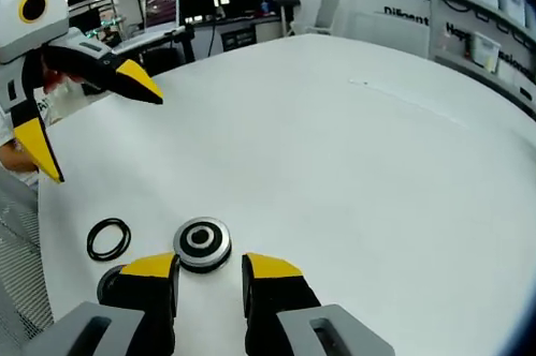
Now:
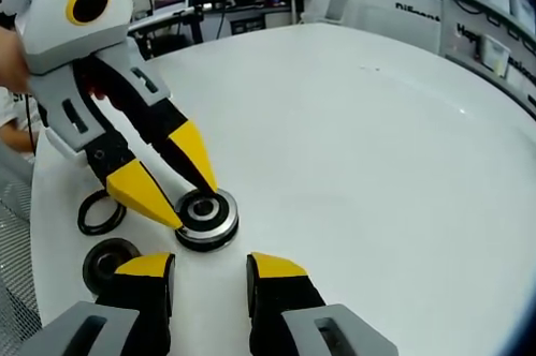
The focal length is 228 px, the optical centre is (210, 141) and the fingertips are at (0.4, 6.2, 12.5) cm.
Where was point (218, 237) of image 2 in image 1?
[213, 261]
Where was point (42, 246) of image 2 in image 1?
[55, 271]
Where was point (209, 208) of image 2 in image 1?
[205, 236]
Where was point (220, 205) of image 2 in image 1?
[215, 233]
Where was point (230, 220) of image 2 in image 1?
[224, 245]
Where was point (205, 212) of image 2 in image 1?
[202, 241]
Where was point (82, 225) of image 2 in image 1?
[91, 252]
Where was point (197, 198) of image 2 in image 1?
[194, 227]
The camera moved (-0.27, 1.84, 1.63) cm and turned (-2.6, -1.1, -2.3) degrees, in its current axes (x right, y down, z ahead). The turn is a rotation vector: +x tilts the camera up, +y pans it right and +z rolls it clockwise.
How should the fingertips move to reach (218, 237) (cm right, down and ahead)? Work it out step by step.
Same point in image 1: (213, 261)
Lens distortion: too large to triangulate
Depth ≈ 12.5 cm
Right of the camera ≈ 0.4 cm
Down from the camera ≈ 5.6 cm
From the fingertips = (right, down, depth) - fingertips = (0.4, 5.6, 12.5) - (0.4, 6.2, 12.5) = (0.0, -0.6, 0.0) cm
Between the fingers? yes
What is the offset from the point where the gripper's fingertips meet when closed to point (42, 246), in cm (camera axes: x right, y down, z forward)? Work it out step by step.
Same point in image 1: (55, 271)
Lens distortion: too large to triangulate
Depth ≈ 14.0 cm
Right of the camera ≈ -14.4 cm
Down from the camera ≈ 9.0 cm
From the fingertips = (right, down, depth) - fingertips = (-14.4, 9.0, 14.0) - (0.4, 6.2, 12.5) = (-14.8, 2.8, 1.5) cm
Between the fingers? no
